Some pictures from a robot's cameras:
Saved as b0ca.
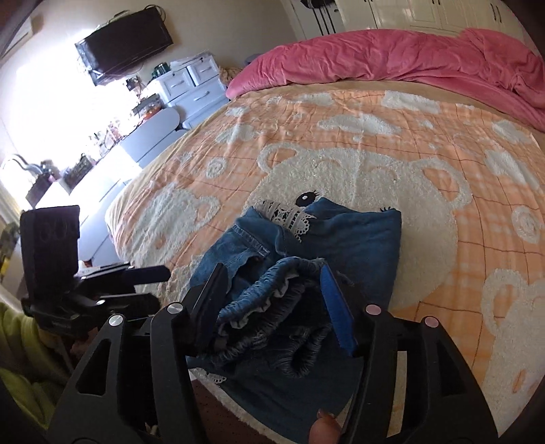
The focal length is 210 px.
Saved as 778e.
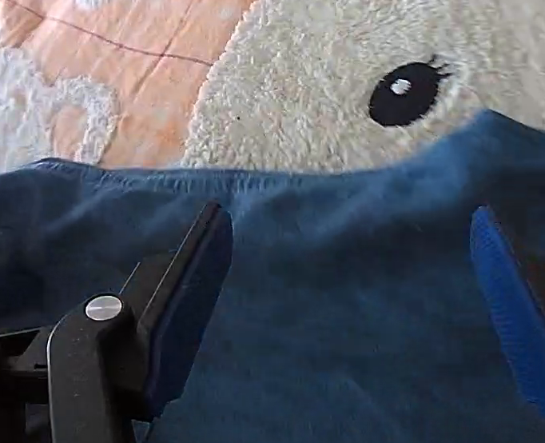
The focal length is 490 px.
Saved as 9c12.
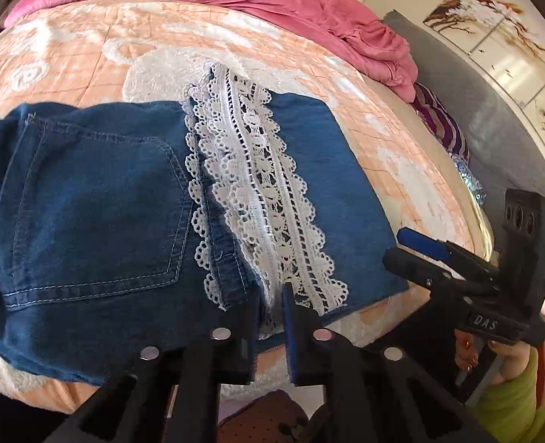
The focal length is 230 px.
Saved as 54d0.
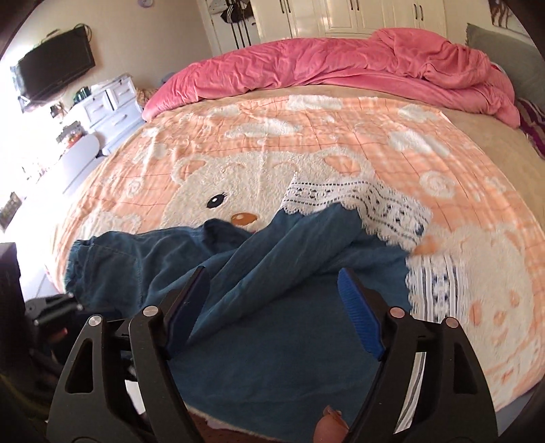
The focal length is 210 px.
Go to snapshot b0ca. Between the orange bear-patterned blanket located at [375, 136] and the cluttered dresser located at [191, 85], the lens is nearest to the orange bear-patterned blanket.
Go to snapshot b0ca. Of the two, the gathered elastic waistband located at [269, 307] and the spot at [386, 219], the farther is the spot at [386, 219].
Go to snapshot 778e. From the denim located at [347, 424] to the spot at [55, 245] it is 0.125 m.
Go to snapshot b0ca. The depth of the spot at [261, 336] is 0.125 m.
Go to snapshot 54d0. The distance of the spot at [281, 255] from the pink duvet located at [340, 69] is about 0.730 m.
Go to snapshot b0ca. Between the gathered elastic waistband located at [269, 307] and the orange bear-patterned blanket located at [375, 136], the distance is 0.344 m.
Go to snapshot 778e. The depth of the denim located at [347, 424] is 0.138 m.
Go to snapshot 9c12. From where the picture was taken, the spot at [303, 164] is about 0.182 m away.
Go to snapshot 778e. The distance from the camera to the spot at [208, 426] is 0.155 m.
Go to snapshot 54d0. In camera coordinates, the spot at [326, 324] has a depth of 0.158 m.
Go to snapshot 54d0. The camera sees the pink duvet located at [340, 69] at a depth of 0.582 m.
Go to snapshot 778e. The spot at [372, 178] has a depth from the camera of 0.154 m.
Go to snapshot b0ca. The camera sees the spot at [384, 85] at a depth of 0.512 m.
